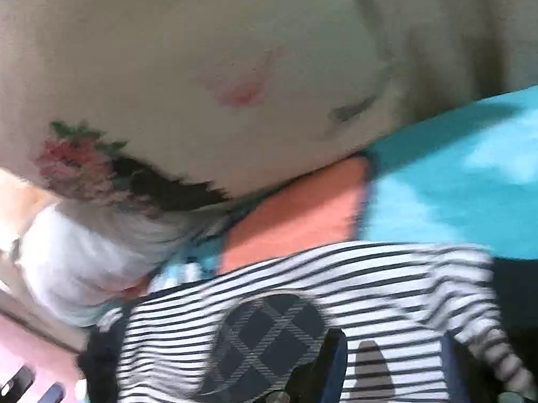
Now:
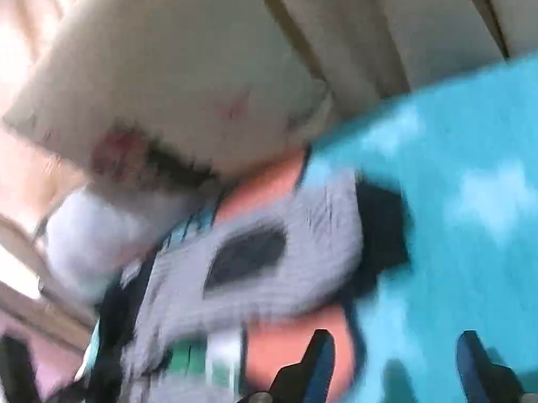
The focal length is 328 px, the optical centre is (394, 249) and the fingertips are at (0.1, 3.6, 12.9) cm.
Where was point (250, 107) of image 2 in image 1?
[273, 87]
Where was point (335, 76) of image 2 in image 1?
[417, 43]
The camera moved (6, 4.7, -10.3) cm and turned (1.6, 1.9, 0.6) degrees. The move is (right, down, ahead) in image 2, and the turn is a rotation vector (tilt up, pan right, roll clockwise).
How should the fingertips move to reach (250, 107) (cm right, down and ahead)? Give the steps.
In image 1: (273, 87)
Lens distortion: too large to triangulate
Depth ≈ 24.5 cm
Right of the camera ≈ -12.5 cm
Down from the camera ≈ -12.4 cm
Offset = (right, down, depth) - fingertips = (-12.5, -12.4, 24.5) - (0.1, 3.6, 12.9) = (-12.6, -16.0, 11.6) cm
If I closed now, would that point be between the fingertips? no
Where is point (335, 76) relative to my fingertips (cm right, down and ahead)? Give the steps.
In image 1: (417, 43)
Lens distortion: too large to triangulate
Depth ≈ 27.2 cm
Right of the camera ≈ -5.6 cm
Down from the camera ≈ -16.3 cm
Offset = (right, down, depth) - fingertips = (-5.6, -16.3, 27.2) - (0.1, 3.6, 12.9) = (-5.7, -19.9, 14.3) cm
If I closed now, would that point be between the fingertips? no
